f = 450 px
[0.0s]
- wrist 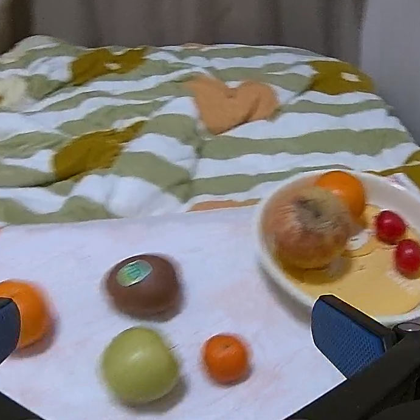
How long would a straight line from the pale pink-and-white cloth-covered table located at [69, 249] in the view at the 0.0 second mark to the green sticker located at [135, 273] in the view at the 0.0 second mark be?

10.5 centimetres

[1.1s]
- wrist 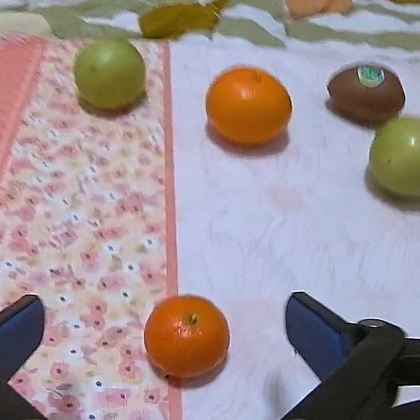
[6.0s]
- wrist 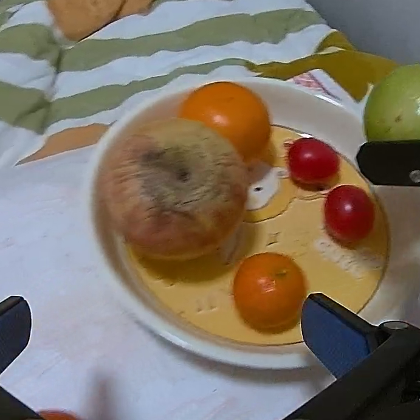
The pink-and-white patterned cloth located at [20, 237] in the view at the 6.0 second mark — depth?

26.3 centimetres

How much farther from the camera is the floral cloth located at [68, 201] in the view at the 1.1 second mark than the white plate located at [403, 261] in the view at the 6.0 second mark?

3.7 centimetres

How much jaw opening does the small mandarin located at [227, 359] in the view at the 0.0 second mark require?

3.4 centimetres

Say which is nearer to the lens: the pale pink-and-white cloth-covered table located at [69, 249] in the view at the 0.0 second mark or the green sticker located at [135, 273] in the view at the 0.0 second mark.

the green sticker

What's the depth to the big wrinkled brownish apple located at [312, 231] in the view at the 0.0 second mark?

35.1 centimetres

